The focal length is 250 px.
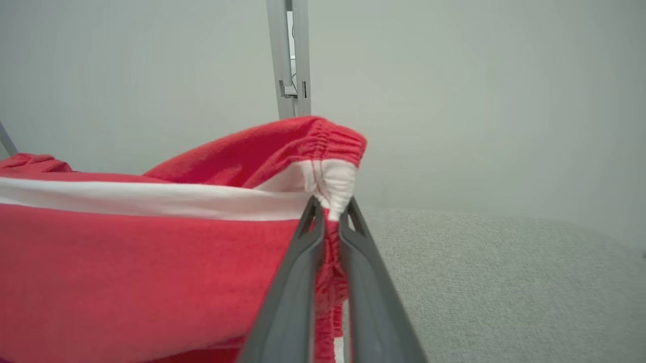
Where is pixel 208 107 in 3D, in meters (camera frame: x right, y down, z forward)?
(-0.285, -0.183, 0.615)

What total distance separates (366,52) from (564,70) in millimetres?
384

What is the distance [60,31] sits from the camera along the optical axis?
570 mm

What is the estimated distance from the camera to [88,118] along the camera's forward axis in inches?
27.02

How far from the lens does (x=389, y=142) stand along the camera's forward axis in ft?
1.929

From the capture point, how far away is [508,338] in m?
0.200

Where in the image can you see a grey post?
[290, 56]

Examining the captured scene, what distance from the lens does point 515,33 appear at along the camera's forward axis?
448mm

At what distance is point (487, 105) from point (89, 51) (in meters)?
0.942

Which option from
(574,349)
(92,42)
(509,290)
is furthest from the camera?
(92,42)

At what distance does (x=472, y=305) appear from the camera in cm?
22.6

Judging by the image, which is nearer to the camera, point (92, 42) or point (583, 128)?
point (583, 128)

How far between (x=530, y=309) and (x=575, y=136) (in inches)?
19.95

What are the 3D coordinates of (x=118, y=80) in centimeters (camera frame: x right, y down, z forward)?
(-52.1, -25.6, 61.5)

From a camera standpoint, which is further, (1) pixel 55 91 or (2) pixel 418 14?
(1) pixel 55 91

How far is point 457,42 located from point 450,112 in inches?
5.34

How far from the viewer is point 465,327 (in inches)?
8.19

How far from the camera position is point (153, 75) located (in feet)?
1.948
